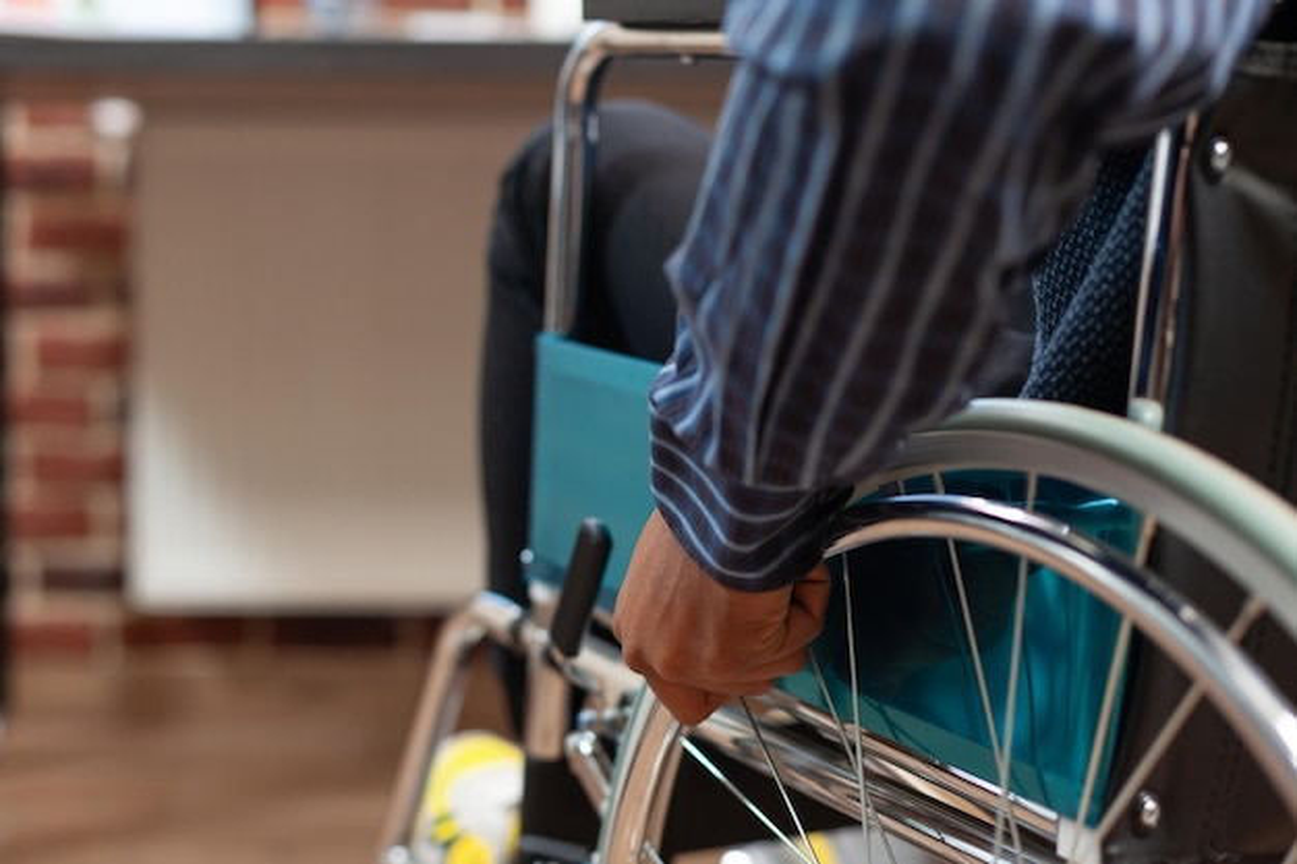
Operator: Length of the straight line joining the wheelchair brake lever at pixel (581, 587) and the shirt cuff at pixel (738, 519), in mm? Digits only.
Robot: 354
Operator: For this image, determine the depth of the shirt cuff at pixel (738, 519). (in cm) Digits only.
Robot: 117.3
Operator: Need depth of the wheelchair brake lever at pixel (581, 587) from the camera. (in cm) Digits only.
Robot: 151.2
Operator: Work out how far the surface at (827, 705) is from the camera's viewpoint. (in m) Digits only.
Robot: 1.327
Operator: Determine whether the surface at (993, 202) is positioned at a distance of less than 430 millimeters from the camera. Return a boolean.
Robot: false
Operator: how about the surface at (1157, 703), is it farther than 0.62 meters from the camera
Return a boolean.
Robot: true
